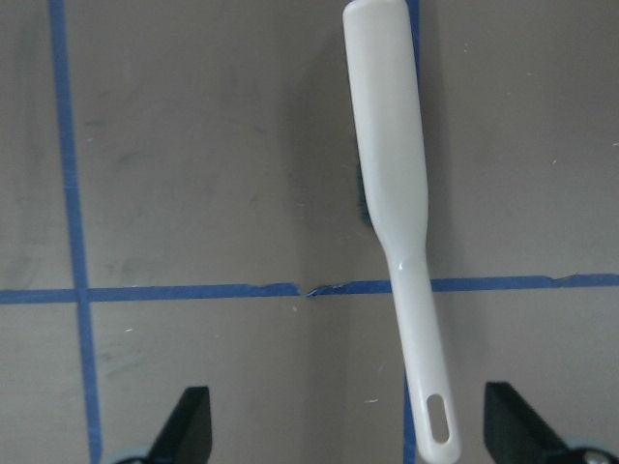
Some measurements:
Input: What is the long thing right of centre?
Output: It is a long white handle-like object with a slot at its lower end.
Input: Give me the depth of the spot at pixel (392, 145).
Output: 262 millimetres.
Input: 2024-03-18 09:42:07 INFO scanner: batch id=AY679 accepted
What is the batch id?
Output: The batch id is AY679.
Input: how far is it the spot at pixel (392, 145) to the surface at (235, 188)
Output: 115 millimetres.
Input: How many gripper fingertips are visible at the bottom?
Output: Two gripper fingertips are visible.
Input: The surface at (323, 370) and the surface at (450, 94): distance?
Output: 221 millimetres.
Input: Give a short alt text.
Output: White handle-like object on a blue-lined surface
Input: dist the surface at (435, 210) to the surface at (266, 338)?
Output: 156 millimetres.
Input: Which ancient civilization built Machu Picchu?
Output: The Inca built Machu Picchu.
